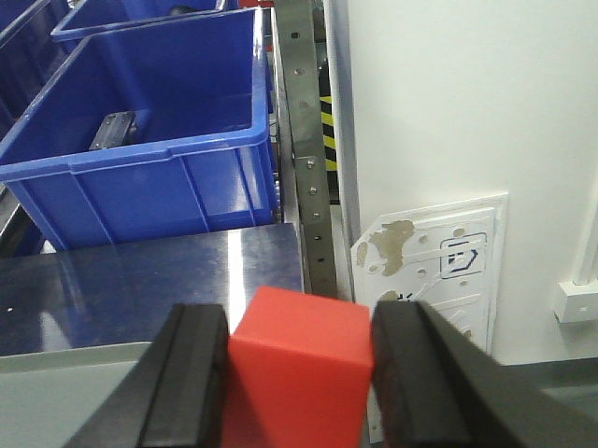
Is the surface at [105, 134] farther from the camera than the red block at [297, 369]?

yep

Using depth, how far is the surface at [105, 134] from the red block at [297, 369]? Don't use digits.

eighty-four centimetres

What's the depth to the surface at [409, 327]? Don't use digits.

ten centimetres

Could you tell me how far apart the surface at [54, 210] and the surface at [19, 397] really are? Don't use digits.

twenty-six centimetres

How far is it from the surface at [230, 40] over to the surface at [437, 222]? Don't use digits.

fifty-five centimetres

Guess how far the surface at [230, 40] is from the lens. Don't use digits.

ninety-five centimetres

